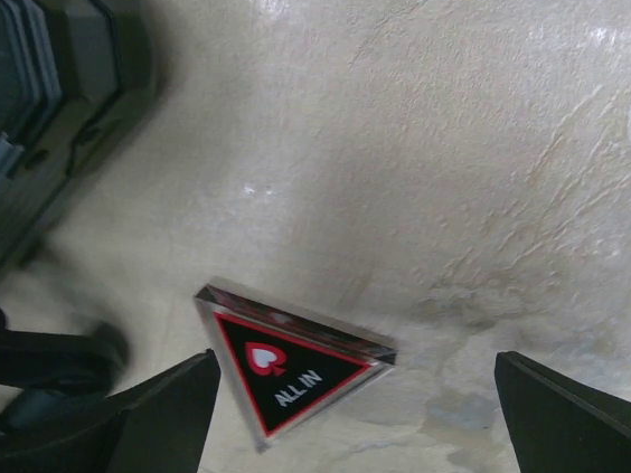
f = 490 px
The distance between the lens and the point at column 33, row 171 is 12 centimeters.
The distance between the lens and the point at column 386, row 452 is 19 centimeters.
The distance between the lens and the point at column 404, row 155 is 14 centimeters.
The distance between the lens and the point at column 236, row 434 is 20 centimeters.
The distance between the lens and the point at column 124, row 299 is 19 centimeters.
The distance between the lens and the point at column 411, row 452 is 18 centimeters.
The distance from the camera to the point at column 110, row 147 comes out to 14 centimeters.
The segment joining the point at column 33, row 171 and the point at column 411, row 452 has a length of 16 centimeters.
